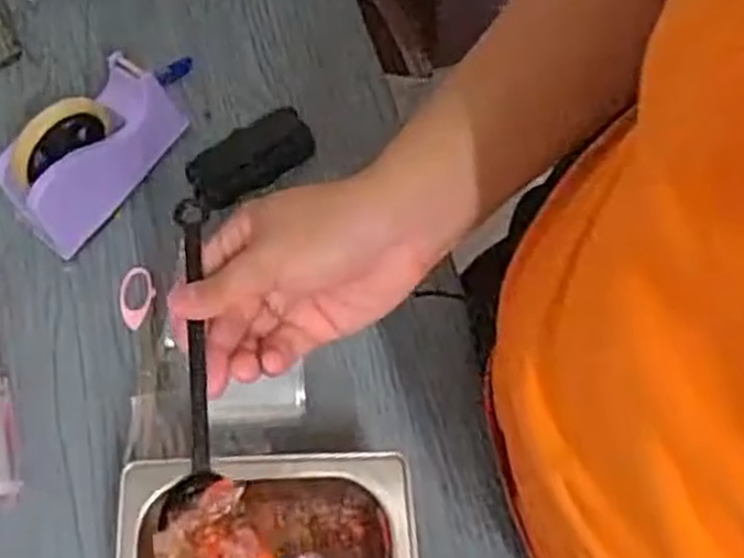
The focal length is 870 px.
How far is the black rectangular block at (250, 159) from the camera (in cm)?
74.1
